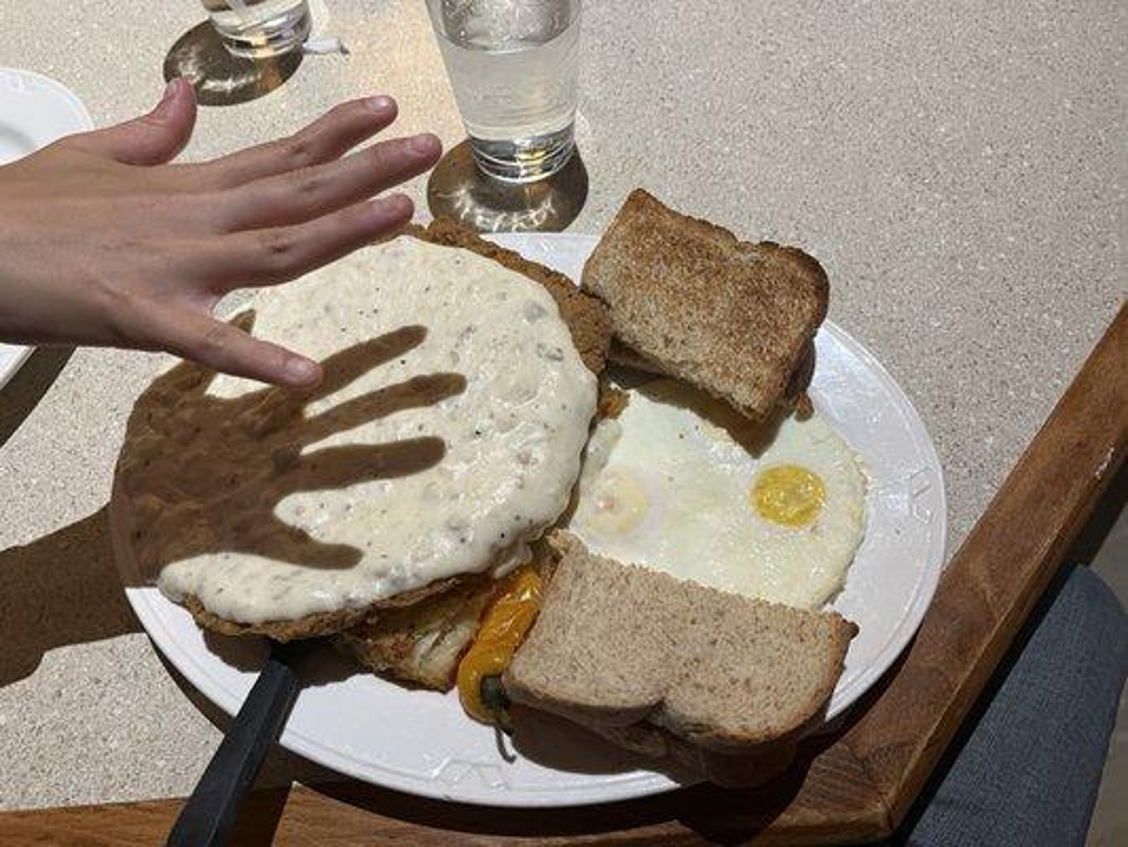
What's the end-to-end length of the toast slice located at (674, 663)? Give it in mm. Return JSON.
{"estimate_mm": 110}
